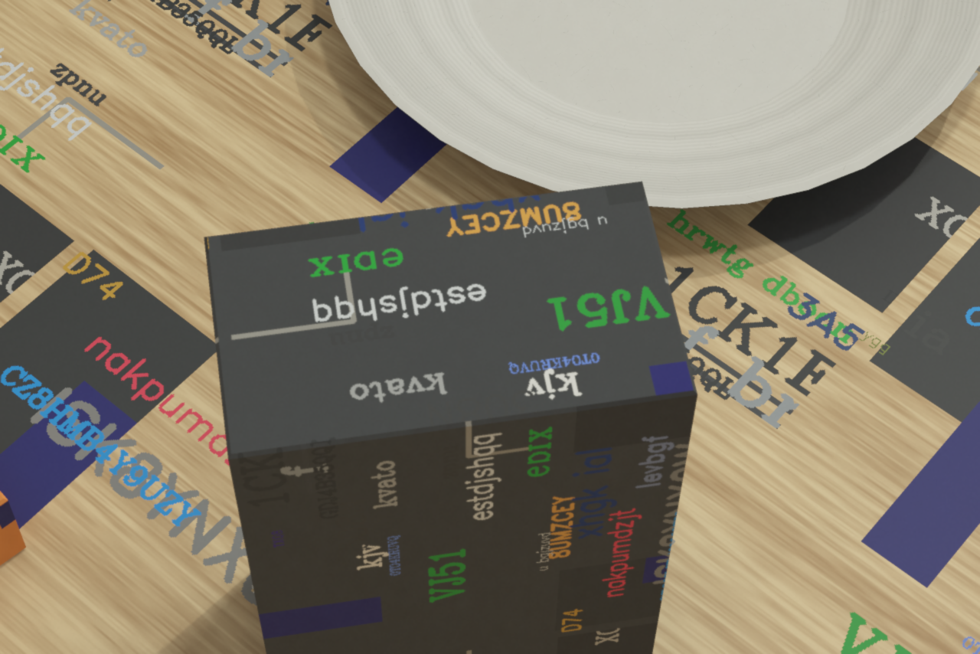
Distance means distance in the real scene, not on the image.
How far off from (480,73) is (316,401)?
10.68 inches

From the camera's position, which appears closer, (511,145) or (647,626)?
(647,626)

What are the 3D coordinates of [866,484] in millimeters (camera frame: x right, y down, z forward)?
(112, 47, 611)

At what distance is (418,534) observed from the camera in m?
0.47

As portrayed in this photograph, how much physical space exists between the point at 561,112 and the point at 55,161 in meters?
0.17

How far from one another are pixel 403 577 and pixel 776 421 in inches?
6.88

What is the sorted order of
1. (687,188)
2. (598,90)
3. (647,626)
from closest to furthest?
1. (647,626)
2. (687,188)
3. (598,90)

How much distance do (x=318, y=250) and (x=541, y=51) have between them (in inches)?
10.11

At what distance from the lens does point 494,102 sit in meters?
0.68

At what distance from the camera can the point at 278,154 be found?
2.226 feet

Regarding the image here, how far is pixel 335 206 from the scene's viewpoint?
2.187 feet

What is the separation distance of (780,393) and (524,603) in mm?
150

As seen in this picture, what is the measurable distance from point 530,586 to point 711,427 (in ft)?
0.44

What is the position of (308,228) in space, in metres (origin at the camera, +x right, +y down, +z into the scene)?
(-0.041, -0.022, 0.463)

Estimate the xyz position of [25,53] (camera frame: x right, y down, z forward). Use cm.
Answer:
(-15.9, -9.3, 70.2)

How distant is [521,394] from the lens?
43.9 cm

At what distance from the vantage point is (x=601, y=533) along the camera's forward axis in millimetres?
487

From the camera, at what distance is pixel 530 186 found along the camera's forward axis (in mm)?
672

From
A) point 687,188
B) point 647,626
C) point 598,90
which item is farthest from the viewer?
point 598,90

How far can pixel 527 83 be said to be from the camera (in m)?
0.69

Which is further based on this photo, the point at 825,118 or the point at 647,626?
the point at 825,118

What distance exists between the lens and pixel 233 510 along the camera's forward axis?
60.5 cm
